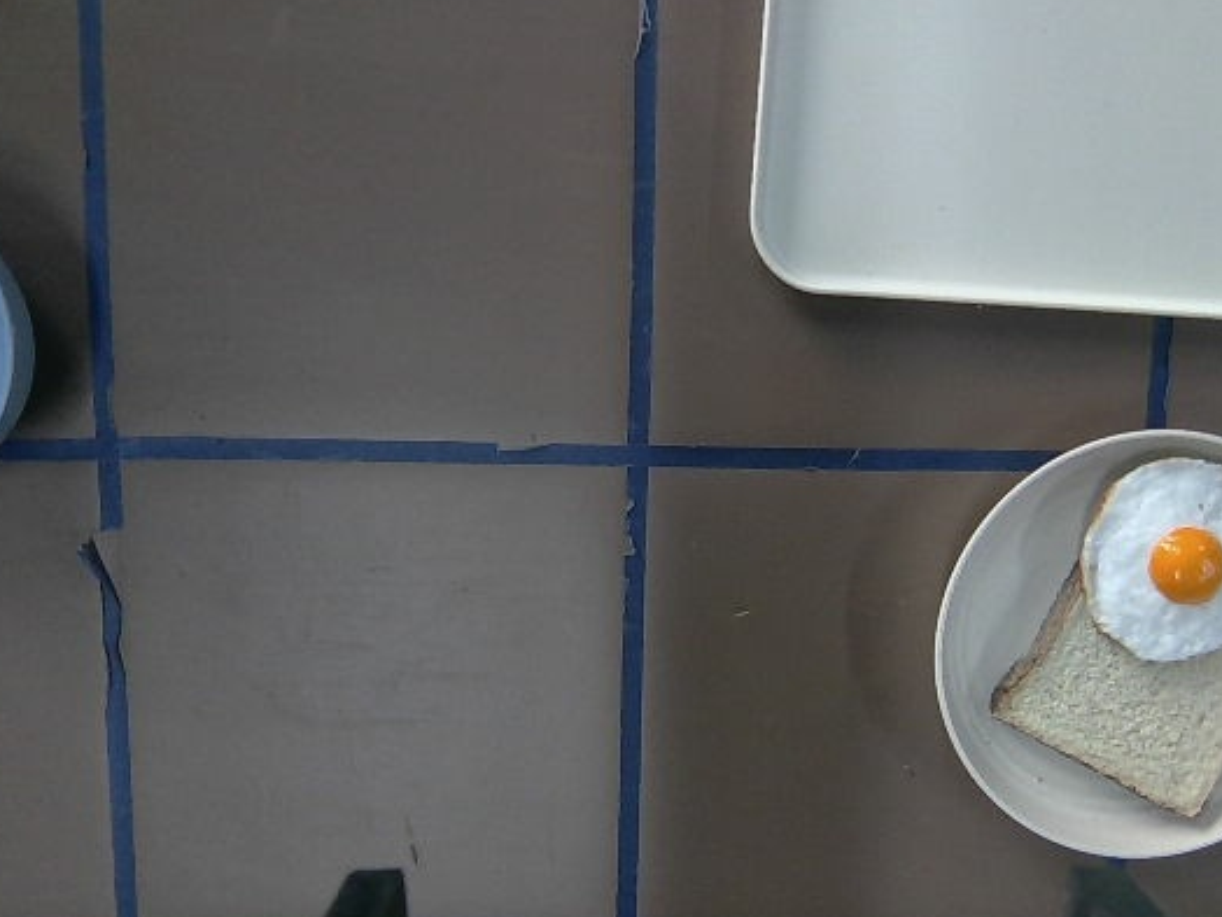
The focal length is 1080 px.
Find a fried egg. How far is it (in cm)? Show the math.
Pixel: (1183, 549)
Edge pixels: (1134, 470), (1221, 645)
Span in pixels = √((1221 - 1134)² + (645 - 470)²) = 195 px
Physical span ≈ 9.1 cm
Depth = focal length · physical span / span in pixels = 1080 · 9.1 / 195 = 50.4 cm
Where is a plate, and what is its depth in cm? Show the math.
Pixel: (1013, 568)
Edge pixels: (1149, 432), (1149, 855)
Span in pixels = 855 - 432 = 423 px
Physical span ≈ 19.7 cm
Depth = focal length · physical span / span in pixels = 1080 · 19.7 / 423 = 50.3 cm
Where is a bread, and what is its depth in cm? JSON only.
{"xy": [1157, 726], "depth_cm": 49.9}
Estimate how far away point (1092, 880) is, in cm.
13.8
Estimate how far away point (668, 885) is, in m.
0.523
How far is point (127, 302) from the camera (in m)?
0.479
